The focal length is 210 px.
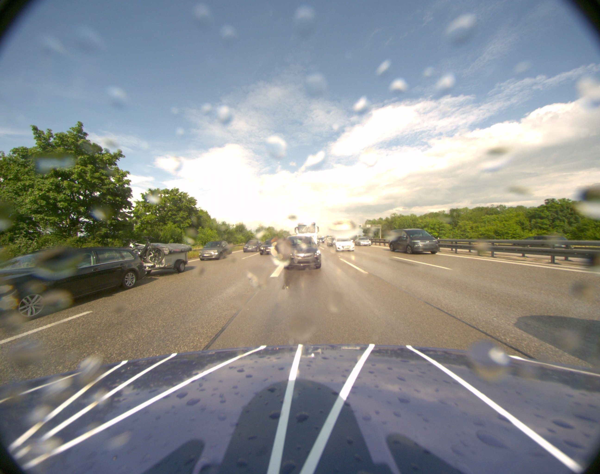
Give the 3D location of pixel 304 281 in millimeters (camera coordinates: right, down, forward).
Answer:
(113, 1557, 7853)

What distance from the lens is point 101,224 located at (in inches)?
554

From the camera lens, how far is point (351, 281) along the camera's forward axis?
296 inches

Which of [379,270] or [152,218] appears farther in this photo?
[152,218]

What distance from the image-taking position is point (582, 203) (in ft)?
159

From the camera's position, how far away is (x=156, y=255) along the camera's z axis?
8.95 meters

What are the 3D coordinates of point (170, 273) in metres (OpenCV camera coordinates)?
(-6.82, 1.78, 10.97)

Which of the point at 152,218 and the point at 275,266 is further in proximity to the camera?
the point at 152,218

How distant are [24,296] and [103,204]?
13.8 metres

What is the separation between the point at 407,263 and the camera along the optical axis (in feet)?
38.3

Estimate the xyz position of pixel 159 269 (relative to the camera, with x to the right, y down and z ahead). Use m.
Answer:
(-6.15, 1.32, 9.13)

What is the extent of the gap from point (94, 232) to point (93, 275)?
1191cm

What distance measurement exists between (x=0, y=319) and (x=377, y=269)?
1077cm

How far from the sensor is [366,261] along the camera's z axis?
1326 centimetres

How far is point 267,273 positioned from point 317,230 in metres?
16.5

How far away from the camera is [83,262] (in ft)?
19.5

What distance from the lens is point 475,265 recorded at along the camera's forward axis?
32.8 feet

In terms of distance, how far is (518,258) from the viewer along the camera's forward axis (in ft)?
41.3

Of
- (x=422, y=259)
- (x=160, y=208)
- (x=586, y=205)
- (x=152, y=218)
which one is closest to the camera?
(x=422, y=259)

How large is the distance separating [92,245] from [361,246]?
26.6 metres

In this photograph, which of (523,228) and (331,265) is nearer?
(331,265)

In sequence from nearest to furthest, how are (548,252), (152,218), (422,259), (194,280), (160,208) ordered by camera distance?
(194,280) < (548,252) < (422,259) < (152,218) < (160,208)

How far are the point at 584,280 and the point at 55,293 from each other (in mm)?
9127
